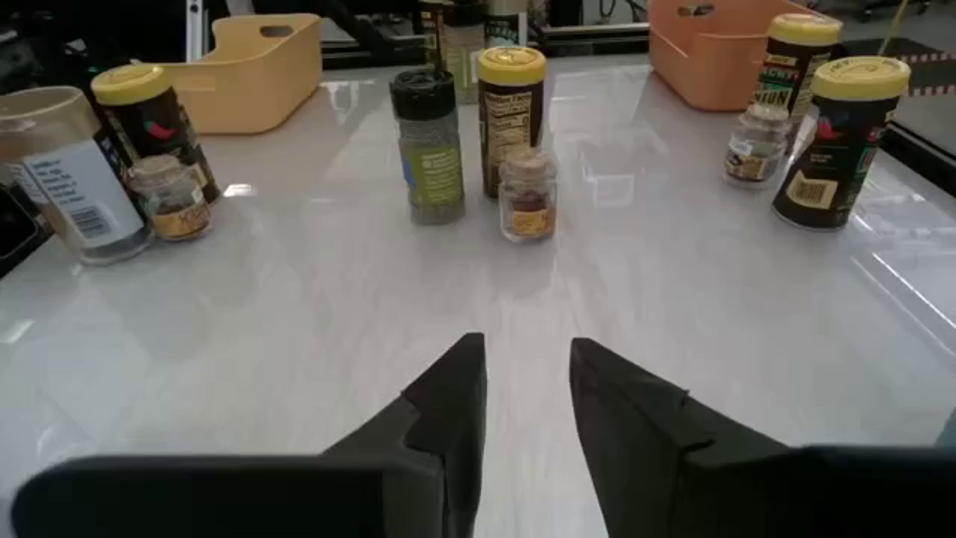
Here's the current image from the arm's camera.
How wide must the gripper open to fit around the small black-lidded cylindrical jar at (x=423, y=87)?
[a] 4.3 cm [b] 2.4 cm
a
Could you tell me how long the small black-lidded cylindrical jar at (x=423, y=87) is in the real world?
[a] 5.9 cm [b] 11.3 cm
b
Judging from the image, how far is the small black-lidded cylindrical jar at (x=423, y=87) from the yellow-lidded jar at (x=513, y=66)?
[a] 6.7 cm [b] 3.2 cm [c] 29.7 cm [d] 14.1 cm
a
